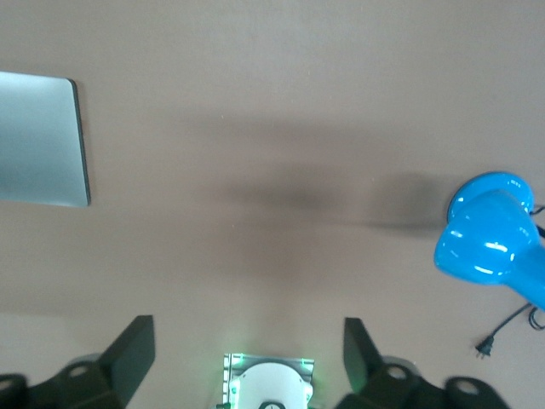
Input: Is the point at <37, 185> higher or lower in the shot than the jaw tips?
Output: higher
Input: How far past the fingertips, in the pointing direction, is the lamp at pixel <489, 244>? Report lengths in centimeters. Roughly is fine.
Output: 17 cm
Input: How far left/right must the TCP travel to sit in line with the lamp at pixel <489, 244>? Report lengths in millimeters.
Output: right: 232 mm
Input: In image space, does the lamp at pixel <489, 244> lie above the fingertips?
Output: yes
